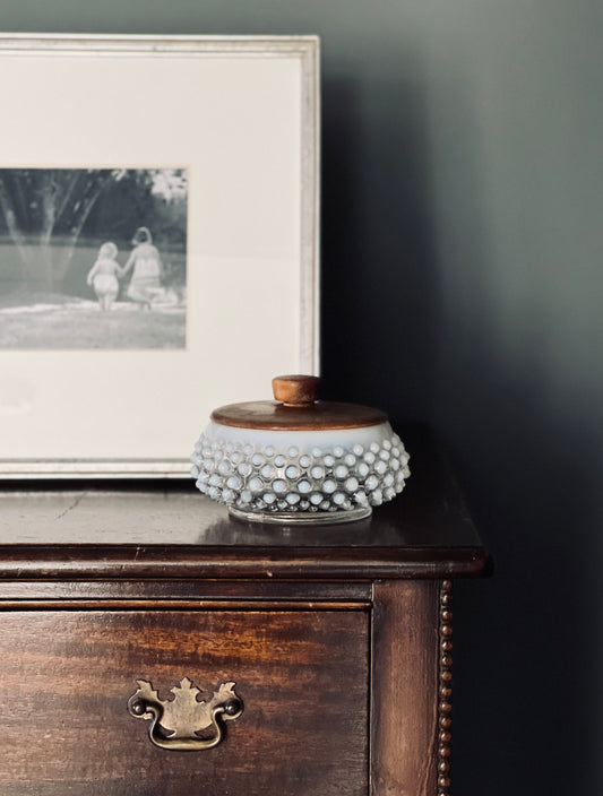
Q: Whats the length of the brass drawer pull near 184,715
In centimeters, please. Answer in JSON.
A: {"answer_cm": 7.0}
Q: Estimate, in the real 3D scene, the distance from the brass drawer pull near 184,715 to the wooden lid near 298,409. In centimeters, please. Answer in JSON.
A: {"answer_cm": 21.3}
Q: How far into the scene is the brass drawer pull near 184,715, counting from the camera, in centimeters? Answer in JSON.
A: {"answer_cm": 85.5}
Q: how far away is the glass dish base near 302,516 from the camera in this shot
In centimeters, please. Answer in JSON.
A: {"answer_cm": 88.6}
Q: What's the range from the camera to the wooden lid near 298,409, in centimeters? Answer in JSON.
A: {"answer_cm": 90.4}
